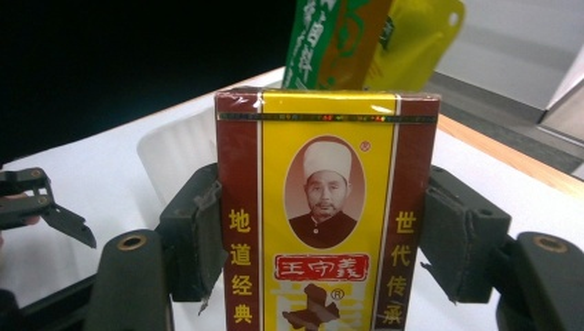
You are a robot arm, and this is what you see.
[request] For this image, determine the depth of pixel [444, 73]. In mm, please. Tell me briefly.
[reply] Pixel [444, 73] is at a depth of 1692 mm.
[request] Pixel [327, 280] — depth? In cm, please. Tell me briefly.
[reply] The estimated depth of pixel [327, 280] from the camera is 9.1 cm.
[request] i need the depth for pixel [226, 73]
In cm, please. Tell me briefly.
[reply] Pixel [226, 73] is at a depth of 129.2 cm.
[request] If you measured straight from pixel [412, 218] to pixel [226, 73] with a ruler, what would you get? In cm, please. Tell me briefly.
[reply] Straight-line distance, pixel [412, 218] to pixel [226, 73]: 131.2 cm.
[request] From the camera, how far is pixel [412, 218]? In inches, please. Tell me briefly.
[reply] Measured from the camera, pixel [412, 218] is 3.4 in away.
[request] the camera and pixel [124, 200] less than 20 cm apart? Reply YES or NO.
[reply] NO
